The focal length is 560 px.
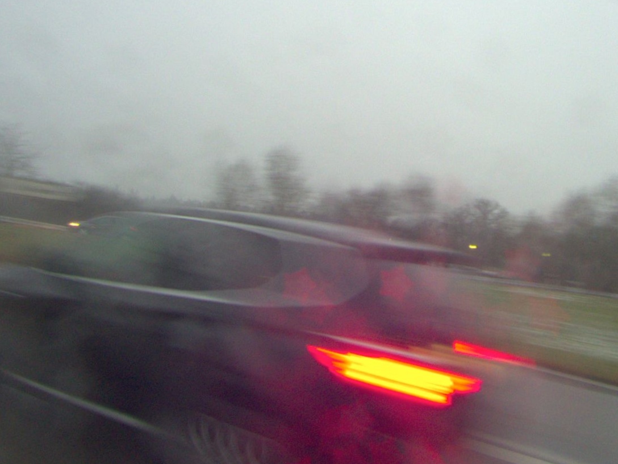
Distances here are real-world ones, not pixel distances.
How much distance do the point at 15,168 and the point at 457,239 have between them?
47.5 metres

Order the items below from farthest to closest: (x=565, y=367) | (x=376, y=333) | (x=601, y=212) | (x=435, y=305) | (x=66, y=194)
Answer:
(x=601, y=212), (x=66, y=194), (x=565, y=367), (x=376, y=333), (x=435, y=305)

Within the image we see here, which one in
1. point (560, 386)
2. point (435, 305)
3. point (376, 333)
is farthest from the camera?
point (560, 386)

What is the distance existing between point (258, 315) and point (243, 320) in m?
0.22

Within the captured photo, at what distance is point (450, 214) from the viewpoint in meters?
54.3

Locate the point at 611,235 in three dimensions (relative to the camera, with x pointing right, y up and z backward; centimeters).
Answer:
(2986, -26, -5232)

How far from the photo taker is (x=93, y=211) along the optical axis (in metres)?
16.0

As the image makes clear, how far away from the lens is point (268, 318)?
2.98 meters

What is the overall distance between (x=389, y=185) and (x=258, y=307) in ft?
234

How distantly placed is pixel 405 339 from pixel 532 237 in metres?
64.2

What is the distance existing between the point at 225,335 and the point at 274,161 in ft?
172

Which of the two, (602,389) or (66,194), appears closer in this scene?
(602,389)

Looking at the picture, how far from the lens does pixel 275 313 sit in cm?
282

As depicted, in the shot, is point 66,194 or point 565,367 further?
point 66,194

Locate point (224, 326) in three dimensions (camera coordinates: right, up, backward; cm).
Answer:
(-45, -50, -310)

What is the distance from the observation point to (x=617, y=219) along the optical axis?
2025 inches

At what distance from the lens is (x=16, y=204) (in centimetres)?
1502

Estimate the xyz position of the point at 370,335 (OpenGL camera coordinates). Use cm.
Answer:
(28, -45, -250)

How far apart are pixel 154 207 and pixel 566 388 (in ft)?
38.4

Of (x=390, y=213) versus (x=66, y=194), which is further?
(x=390, y=213)

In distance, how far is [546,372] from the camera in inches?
387

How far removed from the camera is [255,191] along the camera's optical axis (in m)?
54.5

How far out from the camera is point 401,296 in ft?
8.01
